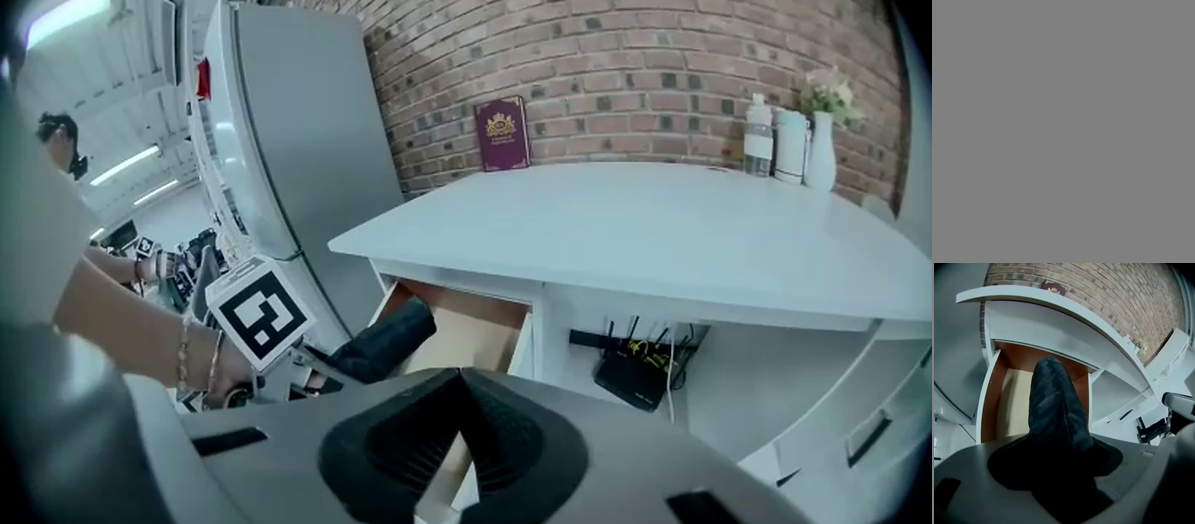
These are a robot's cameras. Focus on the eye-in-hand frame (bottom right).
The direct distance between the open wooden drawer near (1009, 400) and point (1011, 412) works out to 4.1 cm.
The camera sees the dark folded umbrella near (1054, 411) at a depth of 9.4 cm.
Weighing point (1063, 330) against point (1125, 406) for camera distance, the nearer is point (1063, 330).
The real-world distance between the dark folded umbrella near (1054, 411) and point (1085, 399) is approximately 18.0 cm.
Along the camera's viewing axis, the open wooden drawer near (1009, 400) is 22.5 cm out.
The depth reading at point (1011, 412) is 22.0 cm.
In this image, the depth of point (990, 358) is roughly 13.6 cm.
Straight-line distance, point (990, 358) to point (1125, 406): 85.9 cm.
